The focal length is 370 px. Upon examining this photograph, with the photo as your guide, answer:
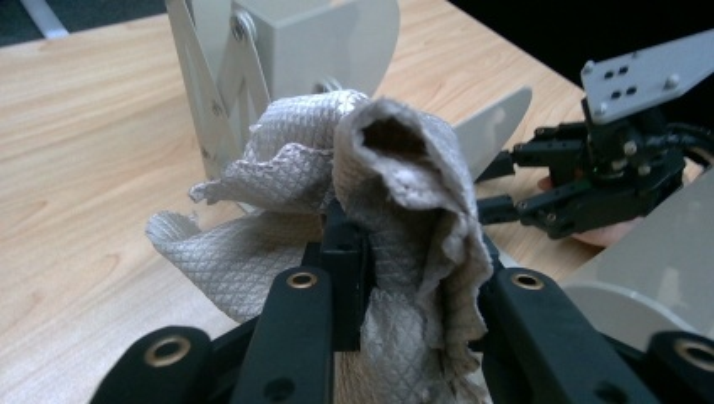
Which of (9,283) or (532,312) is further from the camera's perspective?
(9,283)

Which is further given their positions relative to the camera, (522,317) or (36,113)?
(36,113)

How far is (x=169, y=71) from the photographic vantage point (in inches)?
13.08

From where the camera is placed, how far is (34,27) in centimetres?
118.7

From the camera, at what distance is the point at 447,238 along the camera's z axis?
75 mm

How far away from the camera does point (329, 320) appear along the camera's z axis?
0.200 feet

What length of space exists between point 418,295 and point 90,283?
0.725 ft

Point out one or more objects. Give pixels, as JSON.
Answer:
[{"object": "rack", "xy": [310, 51]}, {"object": "cloth", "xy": [396, 192]}]

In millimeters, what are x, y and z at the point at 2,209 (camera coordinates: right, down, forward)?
(-225, 4, 230)

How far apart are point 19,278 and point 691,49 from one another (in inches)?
15.69

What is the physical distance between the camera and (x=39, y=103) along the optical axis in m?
0.283

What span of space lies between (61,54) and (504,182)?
409mm

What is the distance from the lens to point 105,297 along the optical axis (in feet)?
0.698

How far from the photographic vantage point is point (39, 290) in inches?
8.19

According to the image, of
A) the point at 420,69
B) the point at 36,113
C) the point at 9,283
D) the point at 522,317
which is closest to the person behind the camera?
the point at 522,317

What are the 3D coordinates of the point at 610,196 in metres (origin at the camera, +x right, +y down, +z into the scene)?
(0.159, -0.004, 0.228)

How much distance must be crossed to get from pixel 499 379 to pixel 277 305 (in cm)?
4.4

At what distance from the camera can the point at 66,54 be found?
318 millimetres
